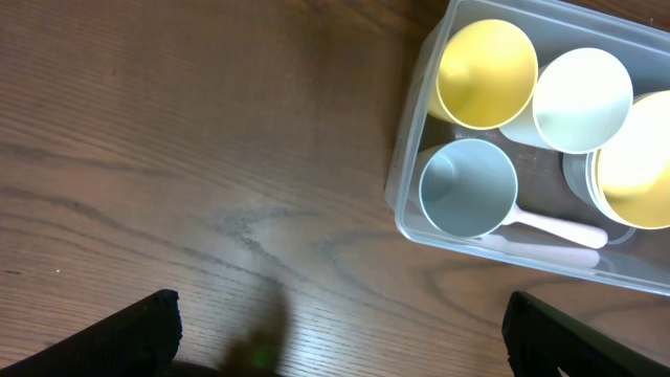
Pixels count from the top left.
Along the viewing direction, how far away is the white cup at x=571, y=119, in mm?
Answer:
It's 268 mm away.
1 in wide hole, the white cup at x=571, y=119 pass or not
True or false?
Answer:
False.
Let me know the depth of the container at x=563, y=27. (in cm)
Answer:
It's about 24.6 cm away.
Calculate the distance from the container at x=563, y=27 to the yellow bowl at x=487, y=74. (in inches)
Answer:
About 2.4 in apart.
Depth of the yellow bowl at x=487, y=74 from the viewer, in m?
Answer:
0.290 m.
